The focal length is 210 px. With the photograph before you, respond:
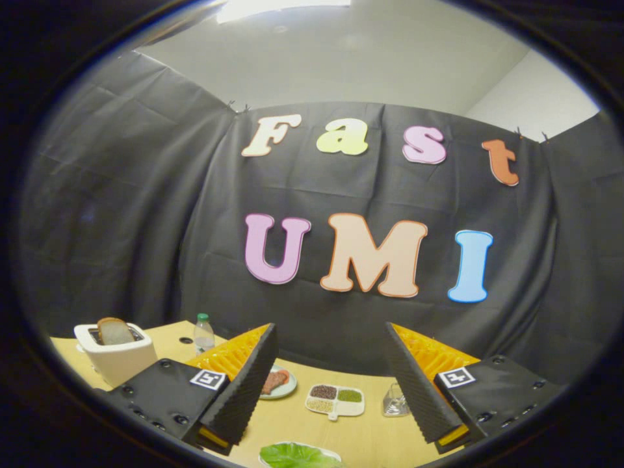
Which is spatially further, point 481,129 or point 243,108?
point 243,108

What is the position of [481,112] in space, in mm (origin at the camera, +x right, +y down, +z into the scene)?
(1339, -1206, 1032)

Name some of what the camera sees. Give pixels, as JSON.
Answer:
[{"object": "counter", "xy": [363, 436]}, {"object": "bread slice", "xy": [115, 331]}]

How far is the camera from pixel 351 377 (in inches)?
22.24

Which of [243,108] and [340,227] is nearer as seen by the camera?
[340,227]

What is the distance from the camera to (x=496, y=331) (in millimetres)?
487

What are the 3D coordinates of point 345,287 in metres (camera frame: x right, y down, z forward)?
(0.119, 0.223, 0.743)

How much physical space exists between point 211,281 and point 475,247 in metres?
1.135

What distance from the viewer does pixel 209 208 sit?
0.987 meters

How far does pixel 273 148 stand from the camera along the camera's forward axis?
3.201ft

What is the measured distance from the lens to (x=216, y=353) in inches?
3.58

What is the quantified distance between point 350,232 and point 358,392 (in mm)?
642

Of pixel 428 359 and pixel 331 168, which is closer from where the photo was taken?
pixel 428 359

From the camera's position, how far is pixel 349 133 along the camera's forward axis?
0.872m

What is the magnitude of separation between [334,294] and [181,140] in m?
1.133

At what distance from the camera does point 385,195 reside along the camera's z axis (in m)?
0.769

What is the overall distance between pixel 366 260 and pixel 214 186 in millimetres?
855

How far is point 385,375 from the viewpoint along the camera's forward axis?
24.45 inches
